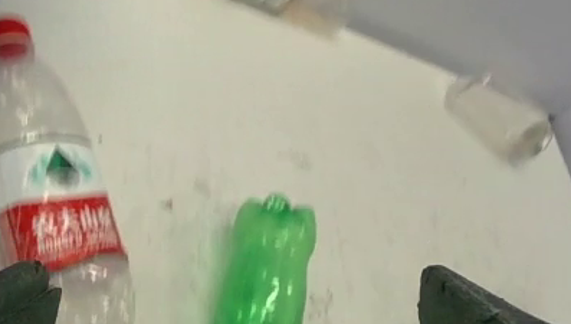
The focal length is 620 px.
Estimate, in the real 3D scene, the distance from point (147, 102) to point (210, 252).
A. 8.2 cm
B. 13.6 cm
B
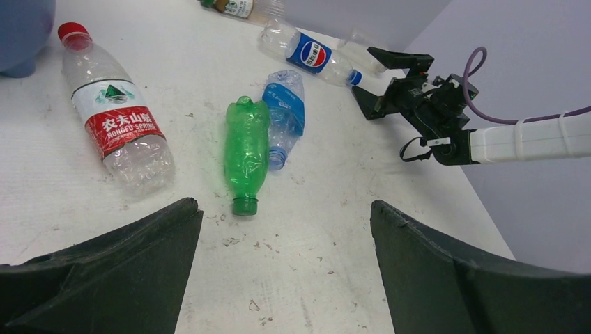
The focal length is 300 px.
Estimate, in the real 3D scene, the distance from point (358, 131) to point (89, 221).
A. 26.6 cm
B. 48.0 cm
B
